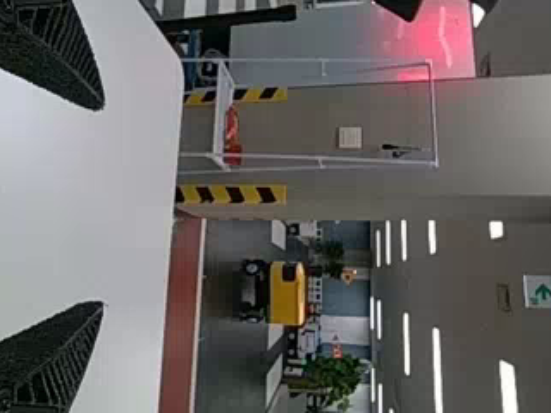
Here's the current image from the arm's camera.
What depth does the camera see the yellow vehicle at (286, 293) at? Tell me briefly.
I'd say 4.51 m.

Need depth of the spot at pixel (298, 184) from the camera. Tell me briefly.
2.18 m, roughly.

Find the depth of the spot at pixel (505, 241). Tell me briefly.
Roughly 3.73 m.

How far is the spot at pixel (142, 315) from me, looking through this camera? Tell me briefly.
Its depth is about 0.51 m.

